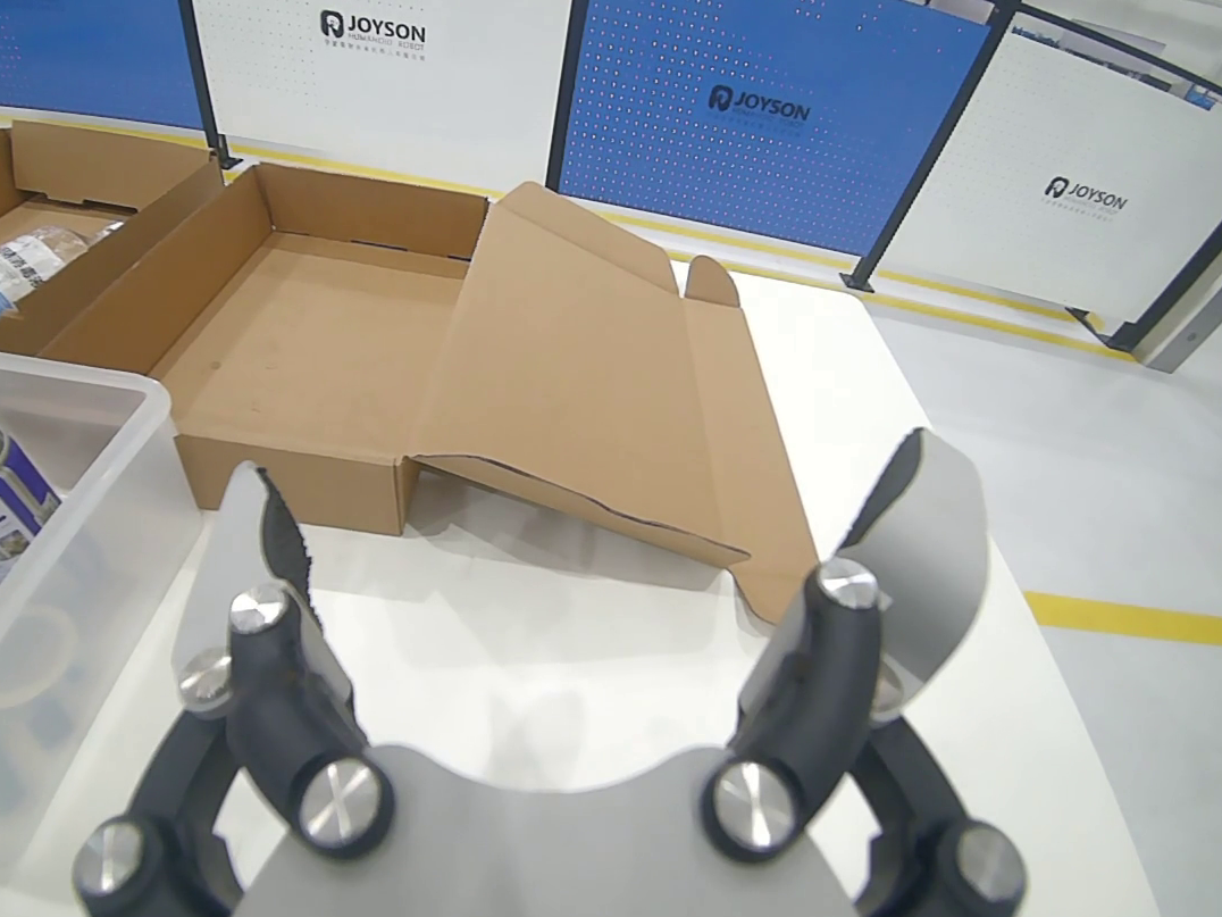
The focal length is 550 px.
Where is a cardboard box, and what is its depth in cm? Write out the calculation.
Pixel: (319, 334)
Edge pixels: (105, 292), (776, 426)
Span in pixels = √((776 − 105)² + (426 − 292)²) = 684 px
True span ≈ 48.3 cm
Distance = focal length × true span / span in pixels = 550 × 48.3 / 684 = 38.8 cm
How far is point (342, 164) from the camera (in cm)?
243.3
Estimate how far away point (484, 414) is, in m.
0.314
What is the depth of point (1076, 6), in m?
2.271
